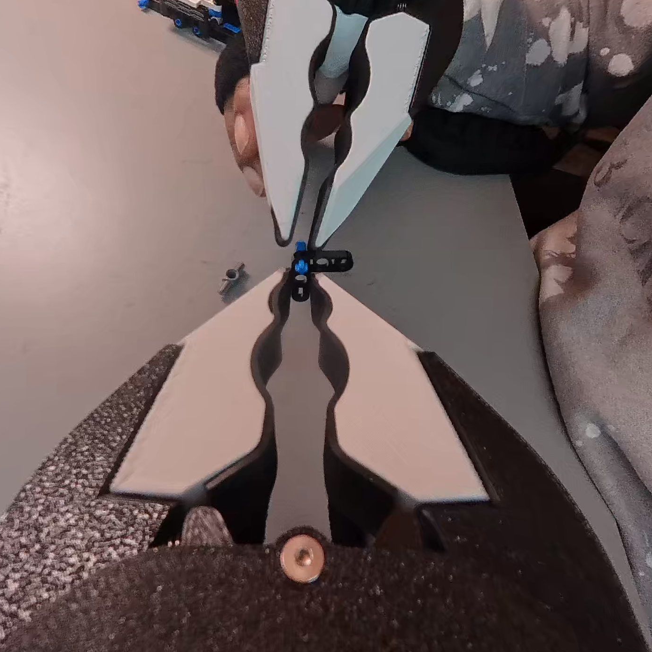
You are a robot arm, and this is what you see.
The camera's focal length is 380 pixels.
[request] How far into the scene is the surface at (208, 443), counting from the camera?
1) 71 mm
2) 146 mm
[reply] 1
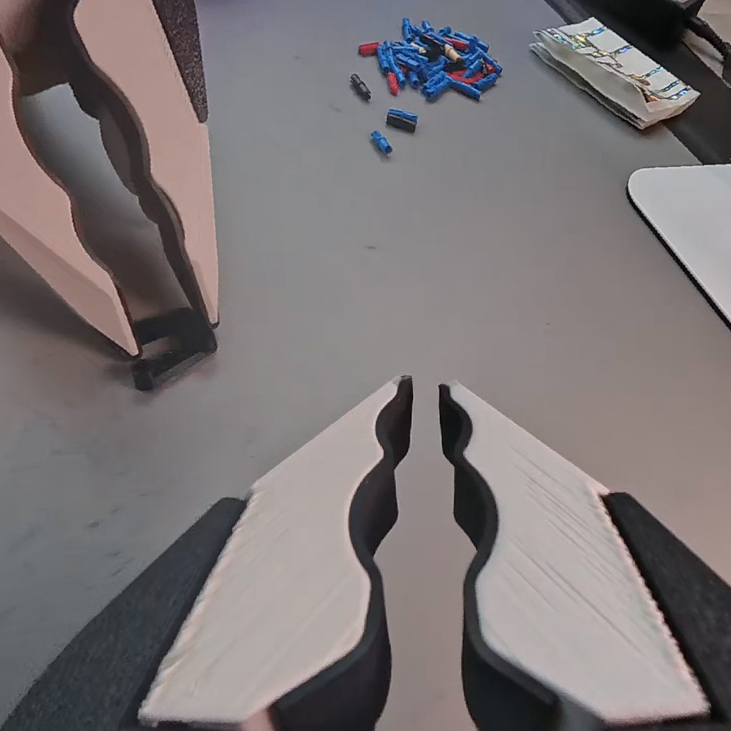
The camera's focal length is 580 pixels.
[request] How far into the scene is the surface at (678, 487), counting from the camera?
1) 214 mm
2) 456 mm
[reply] 1
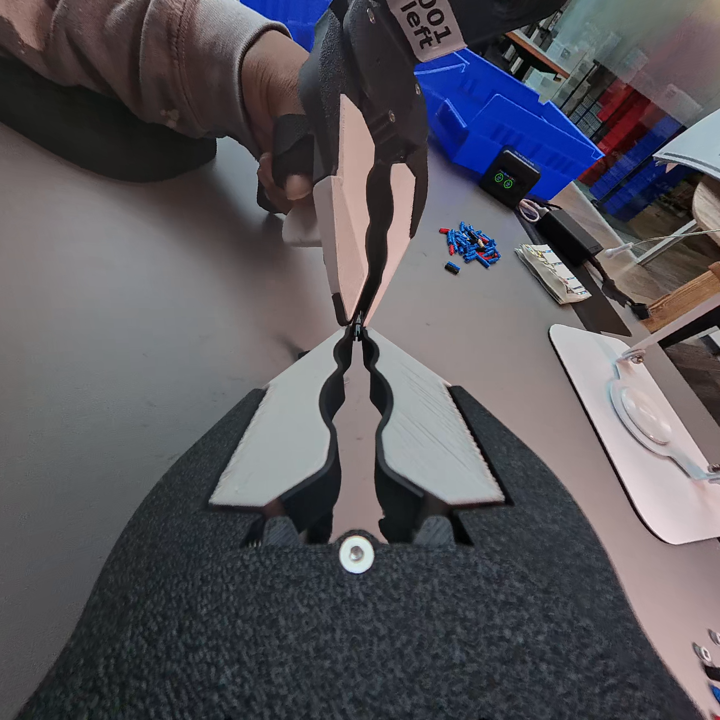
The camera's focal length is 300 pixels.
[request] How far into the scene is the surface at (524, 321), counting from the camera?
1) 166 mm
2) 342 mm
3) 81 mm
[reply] 2
